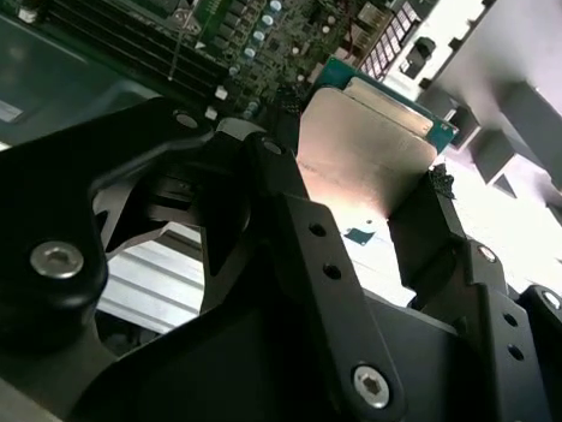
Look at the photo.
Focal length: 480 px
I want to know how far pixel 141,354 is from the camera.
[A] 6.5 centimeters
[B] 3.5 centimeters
[A]
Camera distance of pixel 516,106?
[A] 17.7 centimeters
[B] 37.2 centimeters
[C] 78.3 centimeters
[B]
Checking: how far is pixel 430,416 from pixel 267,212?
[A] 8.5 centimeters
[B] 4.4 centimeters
[B]
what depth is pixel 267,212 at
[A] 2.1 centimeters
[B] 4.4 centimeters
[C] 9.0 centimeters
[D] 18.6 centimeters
[C]
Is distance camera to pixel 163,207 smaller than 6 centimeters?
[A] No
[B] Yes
[A]
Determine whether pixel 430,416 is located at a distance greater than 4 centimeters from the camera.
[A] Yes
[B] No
[A]
